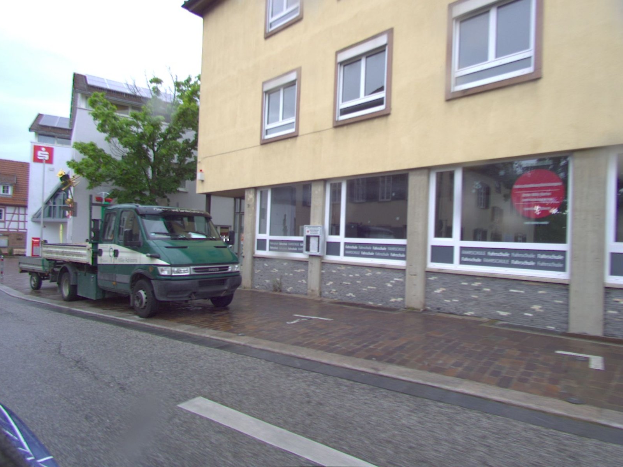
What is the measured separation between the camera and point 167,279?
7.13 meters

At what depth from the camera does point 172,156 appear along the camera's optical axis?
19.2 metres

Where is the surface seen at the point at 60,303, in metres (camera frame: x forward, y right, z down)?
(9.74, -6.18, 1.68)

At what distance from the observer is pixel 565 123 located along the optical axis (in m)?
6.32

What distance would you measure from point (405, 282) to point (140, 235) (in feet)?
19.4

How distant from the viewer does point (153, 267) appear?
7185mm

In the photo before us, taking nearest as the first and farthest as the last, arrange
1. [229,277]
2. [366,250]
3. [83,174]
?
[229,277] → [366,250] → [83,174]

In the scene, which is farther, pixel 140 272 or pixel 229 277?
pixel 229 277

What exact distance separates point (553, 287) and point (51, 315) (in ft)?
31.9

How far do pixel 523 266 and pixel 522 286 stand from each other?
0.35 meters

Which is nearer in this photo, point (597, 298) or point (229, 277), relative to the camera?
point (597, 298)

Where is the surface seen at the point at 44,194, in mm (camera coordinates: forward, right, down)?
(29512, -19885, -2814)

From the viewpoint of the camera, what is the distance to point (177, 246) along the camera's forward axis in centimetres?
762

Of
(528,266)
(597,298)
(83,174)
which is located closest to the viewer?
(597,298)

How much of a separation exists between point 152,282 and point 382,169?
211 inches

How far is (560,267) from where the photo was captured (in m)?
6.43

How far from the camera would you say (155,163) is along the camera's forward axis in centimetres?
1982

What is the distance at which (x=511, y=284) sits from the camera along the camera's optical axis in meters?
6.99

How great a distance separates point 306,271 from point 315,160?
2973mm

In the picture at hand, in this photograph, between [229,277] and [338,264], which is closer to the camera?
[229,277]

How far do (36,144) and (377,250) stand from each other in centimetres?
3068

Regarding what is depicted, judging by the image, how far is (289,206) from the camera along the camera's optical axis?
1367 cm

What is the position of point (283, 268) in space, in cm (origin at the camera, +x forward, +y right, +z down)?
(1140, -80, 99)
